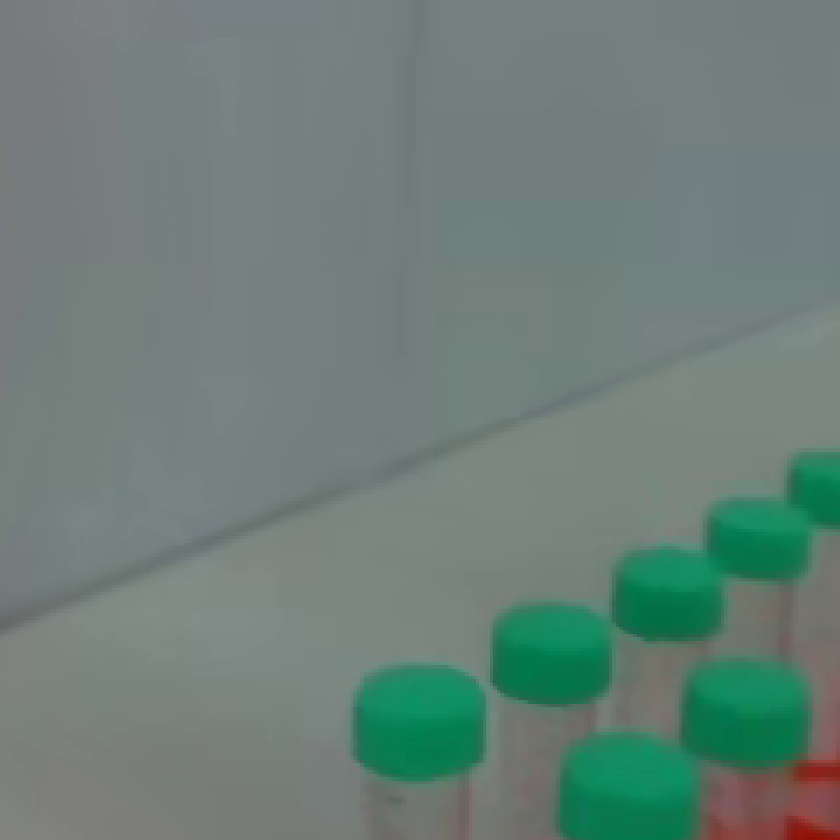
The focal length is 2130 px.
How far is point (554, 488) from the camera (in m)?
0.757
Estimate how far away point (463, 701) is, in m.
0.327
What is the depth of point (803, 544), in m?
0.407
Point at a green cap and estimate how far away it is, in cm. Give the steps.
Pixel: (624, 782)
Opposite edges: (561, 796), (698, 796)
Size in pixels = 698 - 561 = 137 px
Actual size ≈ 1.9 cm
Distance from the camera = focal length · actual size / size in pixels = 2130 · 1.9 / 137 = 29.5 cm
